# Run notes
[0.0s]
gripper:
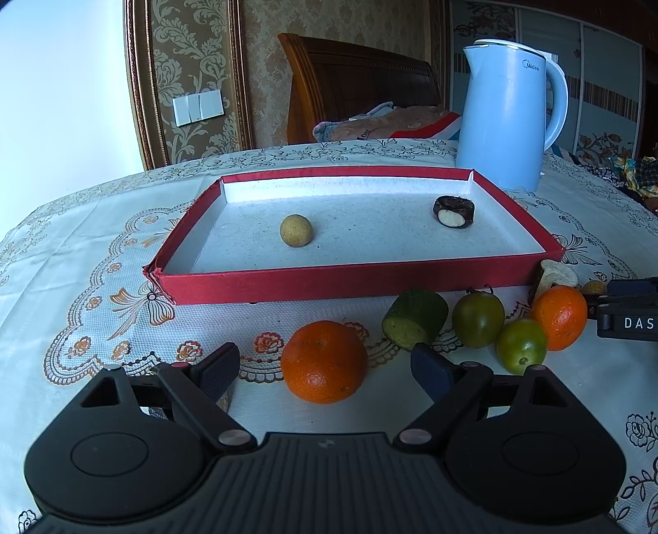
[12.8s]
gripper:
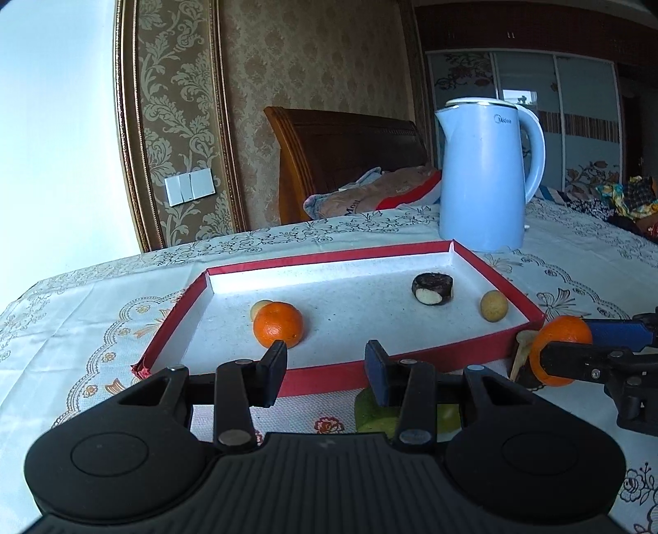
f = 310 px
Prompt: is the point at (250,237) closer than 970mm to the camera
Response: Yes.

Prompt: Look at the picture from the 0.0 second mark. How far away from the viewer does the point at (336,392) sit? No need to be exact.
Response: 137mm.

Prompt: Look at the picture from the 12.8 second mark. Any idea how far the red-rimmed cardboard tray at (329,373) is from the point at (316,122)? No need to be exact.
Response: 1363mm.

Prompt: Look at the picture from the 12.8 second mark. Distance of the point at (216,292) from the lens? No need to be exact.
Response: 367mm.

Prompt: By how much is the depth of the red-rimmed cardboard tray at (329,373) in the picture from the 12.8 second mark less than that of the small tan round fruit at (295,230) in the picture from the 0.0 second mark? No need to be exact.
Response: 57mm.

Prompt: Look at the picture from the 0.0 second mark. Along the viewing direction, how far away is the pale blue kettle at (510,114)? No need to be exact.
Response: 341mm.

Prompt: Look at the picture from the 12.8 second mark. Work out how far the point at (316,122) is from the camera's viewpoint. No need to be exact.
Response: 1320mm.

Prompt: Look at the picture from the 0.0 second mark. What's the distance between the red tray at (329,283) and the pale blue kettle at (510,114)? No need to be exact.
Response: 379mm.

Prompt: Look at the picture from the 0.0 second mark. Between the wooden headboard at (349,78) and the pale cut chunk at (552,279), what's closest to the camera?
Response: The pale cut chunk.

